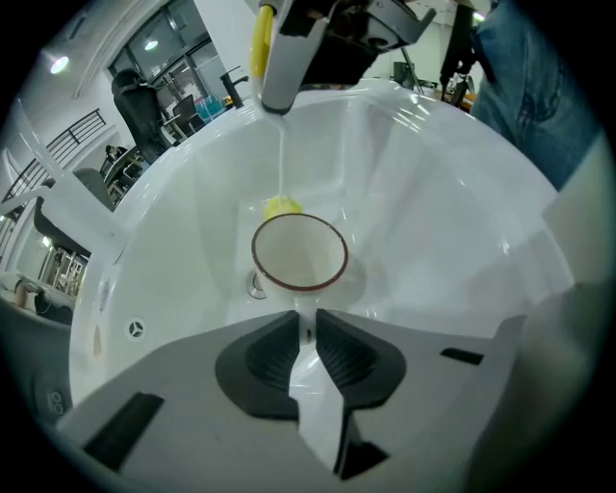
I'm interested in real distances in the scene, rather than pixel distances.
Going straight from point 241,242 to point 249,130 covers 7.6 in.
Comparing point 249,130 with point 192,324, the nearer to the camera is point 192,324.
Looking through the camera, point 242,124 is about 7.3 in away.
